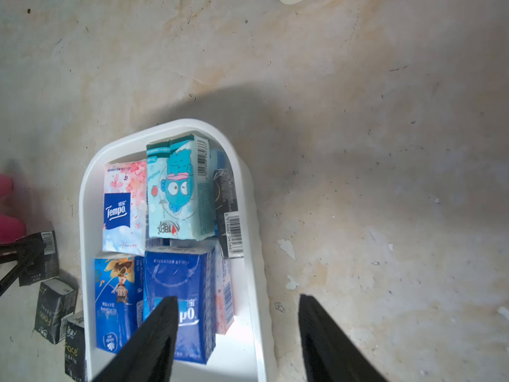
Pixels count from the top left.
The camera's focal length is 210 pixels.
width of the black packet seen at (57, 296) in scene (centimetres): 5
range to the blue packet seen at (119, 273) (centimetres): 18
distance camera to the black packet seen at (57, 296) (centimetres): 27
